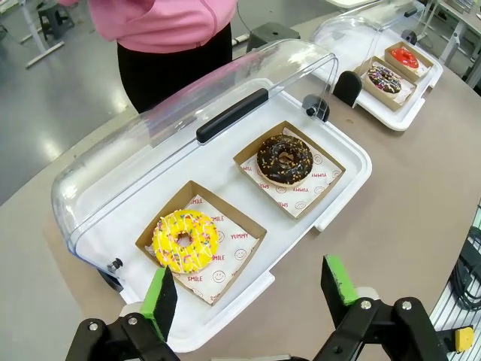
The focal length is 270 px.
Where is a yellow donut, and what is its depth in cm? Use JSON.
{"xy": [189, 259], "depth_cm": 35.1}
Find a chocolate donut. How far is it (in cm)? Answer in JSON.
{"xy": [284, 157], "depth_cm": 44.2}
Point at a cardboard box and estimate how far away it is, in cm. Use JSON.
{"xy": [181, 199], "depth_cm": 41.0}
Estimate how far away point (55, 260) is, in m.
0.37
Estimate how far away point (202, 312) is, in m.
0.34
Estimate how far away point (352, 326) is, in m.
0.08
